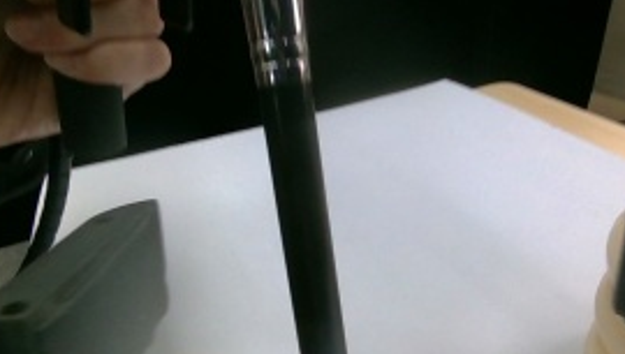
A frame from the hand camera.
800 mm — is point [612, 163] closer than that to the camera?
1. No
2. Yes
2
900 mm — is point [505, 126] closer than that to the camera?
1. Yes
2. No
1
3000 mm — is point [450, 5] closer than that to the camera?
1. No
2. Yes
2
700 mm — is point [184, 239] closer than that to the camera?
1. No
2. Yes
2
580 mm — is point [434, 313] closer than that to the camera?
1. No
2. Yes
2
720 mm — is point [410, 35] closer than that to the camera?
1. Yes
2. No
2
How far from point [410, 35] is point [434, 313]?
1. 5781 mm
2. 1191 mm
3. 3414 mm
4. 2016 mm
2
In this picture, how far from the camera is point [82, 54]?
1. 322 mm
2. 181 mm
2
